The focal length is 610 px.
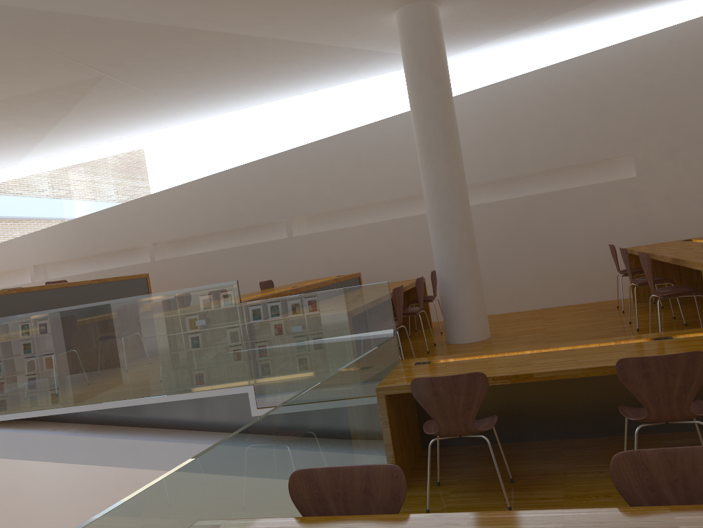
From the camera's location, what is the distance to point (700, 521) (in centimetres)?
142

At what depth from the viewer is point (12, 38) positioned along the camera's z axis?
5642mm

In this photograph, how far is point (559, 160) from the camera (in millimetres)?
7255

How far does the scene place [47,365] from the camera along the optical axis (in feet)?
15.6

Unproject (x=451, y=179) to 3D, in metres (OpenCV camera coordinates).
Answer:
(0.95, -0.80, 5.77)

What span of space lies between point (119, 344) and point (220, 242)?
432cm

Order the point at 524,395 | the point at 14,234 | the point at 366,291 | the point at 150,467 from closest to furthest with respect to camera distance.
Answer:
the point at 524,395, the point at 366,291, the point at 150,467, the point at 14,234

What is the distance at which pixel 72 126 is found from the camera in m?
8.15

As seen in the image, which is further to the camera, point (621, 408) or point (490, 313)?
point (490, 313)

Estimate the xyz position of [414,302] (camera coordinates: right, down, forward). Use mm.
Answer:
(696, 422, 6744)

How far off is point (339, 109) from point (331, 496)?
6788 millimetres

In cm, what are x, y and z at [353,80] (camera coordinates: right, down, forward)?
(3, -237, 790)

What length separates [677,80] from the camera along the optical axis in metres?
6.86

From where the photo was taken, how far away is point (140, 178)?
904 cm

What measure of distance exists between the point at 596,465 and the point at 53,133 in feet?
26.0

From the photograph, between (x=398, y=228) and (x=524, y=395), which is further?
(x=398, y=228)

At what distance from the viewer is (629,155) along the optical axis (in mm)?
7037

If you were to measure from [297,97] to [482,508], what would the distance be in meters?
6.40

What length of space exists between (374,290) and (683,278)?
4081mm

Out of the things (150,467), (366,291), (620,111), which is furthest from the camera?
(620,111)

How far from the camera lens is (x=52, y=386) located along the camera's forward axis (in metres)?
4.75

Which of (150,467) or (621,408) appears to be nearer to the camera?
(621,408)

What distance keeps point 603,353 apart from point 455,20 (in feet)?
14.0
